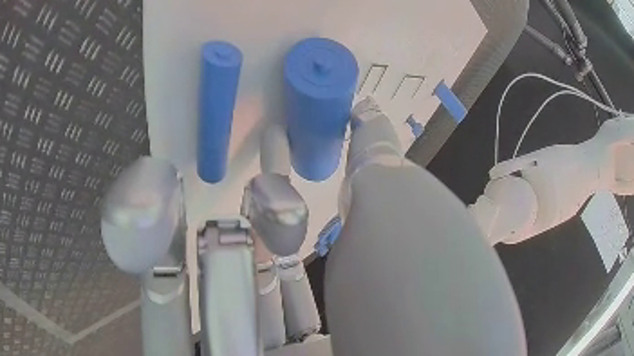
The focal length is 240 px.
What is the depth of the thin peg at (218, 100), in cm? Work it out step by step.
True span ≈ 4.9 cm
Endpoints: (214, 183), (222, 42)
Span in pixels = √((222 − 214)² + (183 − 42)²) = 141 px
Distance from the camera = focal length × true span / span in pixels = 240 × 4.9 / 141 = 8.3 cm
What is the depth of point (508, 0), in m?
0.252
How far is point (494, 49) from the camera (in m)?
0.376
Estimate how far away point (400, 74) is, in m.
0.187
